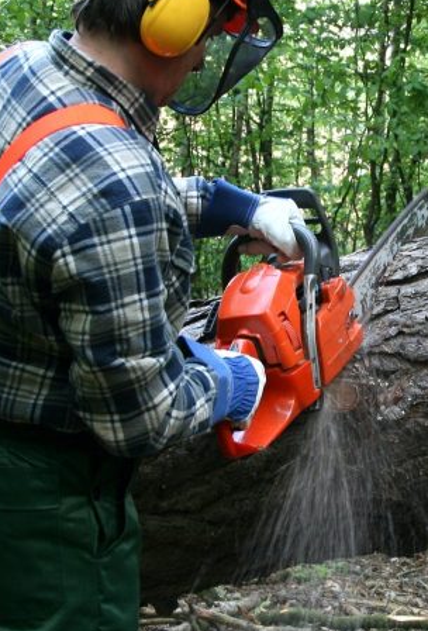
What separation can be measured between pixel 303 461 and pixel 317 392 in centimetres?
30

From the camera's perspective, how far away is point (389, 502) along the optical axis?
101 inches

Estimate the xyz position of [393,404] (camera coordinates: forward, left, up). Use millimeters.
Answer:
(2499, -512, -256)

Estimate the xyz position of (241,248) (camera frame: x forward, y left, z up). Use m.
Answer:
(2.38, -0.07, 0.18)

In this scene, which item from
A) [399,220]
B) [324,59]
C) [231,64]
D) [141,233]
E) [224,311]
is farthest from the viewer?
[324,59]

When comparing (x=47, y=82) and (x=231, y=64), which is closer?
(x=47, y=82)

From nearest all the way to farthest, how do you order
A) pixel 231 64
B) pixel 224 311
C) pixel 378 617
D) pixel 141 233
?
pixel 141 233
pixel 231 64
pixel 224 311
pixel 378 617

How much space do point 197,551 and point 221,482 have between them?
0.24 meters

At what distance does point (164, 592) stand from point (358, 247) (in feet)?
28.0

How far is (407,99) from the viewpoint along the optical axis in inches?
320

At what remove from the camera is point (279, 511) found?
8.18 feet

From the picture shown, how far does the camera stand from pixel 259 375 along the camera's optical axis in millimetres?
1891

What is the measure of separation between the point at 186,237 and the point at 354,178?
8.18 m

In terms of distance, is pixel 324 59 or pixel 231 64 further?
pixel 324 59

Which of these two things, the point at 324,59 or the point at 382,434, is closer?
the point at 382,434

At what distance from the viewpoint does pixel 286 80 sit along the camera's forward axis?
27.3 ft

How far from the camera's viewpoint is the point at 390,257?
9.24ft

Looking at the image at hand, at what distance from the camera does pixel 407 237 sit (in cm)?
299

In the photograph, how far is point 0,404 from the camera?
144 cm

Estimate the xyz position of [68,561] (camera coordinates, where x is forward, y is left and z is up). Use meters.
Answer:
(1.46, 0.25, -0.42)

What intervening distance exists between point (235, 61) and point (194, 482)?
112cm

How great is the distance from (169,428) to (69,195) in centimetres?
43

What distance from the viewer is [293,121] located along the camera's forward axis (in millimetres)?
9537
